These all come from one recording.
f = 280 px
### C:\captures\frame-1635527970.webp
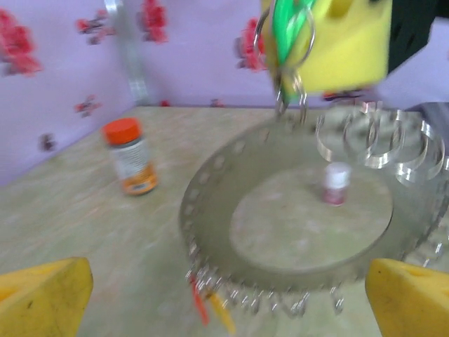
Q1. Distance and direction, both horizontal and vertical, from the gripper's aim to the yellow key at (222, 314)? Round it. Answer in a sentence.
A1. Move the gripper 0 in to the left and 7 in down.

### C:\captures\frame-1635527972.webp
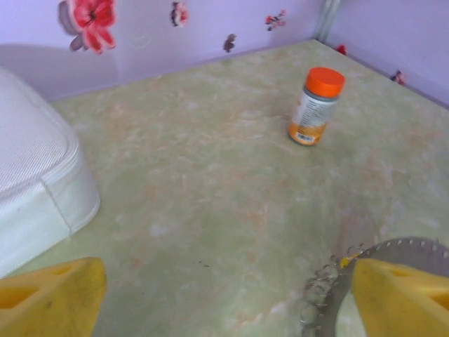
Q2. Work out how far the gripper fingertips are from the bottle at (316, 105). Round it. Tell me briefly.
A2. Approximately 13 in.

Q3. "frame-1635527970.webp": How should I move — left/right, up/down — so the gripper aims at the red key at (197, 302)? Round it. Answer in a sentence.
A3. Shift it 1 in to the left and 7 in down.

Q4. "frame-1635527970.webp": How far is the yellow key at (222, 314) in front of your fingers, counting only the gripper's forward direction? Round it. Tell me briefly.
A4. 3 in or so.

